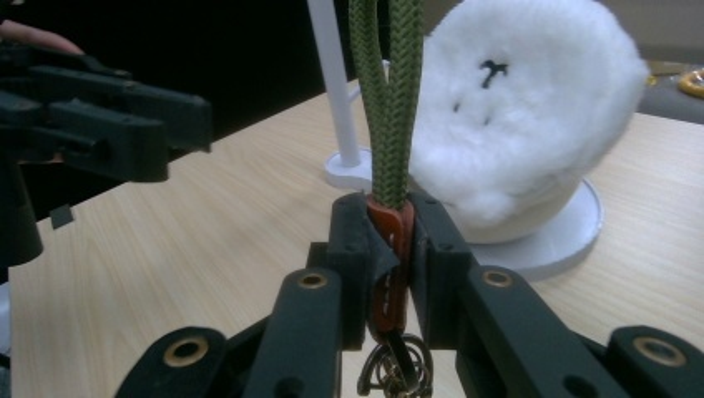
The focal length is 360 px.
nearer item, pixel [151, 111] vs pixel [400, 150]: pixel [400, 150]
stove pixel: No stove visible.
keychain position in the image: [391, 241]
